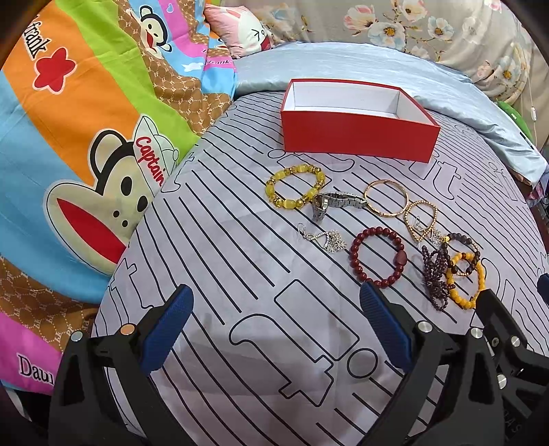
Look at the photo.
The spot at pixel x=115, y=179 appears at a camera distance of 20.9 centimetres.
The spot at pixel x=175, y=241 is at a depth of 21.9 centimetres.
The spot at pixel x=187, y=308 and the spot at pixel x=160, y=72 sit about 46.6 centimetres from each other.
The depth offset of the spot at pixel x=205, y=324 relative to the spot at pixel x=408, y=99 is -12.1 centimetres.
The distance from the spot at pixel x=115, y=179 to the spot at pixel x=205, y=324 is 20.6 centimetres.
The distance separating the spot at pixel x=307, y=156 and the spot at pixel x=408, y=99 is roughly 24.4 centimetres.
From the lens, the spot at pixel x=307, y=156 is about 28.0 centimetres away.
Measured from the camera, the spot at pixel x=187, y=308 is 10.4 centimetres away.
